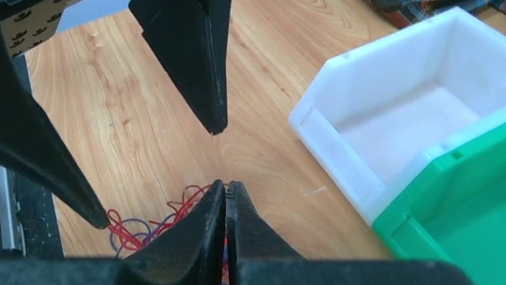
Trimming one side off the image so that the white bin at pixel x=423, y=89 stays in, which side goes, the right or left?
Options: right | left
left

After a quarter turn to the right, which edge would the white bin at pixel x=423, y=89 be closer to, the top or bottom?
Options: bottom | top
bottom

